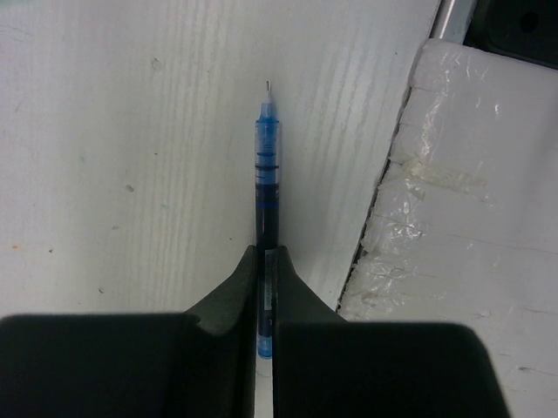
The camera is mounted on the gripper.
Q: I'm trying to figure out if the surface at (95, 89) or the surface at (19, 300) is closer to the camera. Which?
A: the surface at (95, 89)
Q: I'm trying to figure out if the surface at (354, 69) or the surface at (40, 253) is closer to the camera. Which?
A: the surface at (354, 69)
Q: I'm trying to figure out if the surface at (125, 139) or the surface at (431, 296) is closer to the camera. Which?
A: the surface at (125, 139)
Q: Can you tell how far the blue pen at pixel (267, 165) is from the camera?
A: 0.132 m
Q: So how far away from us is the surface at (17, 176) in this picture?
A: 0.138 m
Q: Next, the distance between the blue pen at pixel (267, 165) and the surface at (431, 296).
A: 0.095 m
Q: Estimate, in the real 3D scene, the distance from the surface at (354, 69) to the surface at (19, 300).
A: 0.180 m
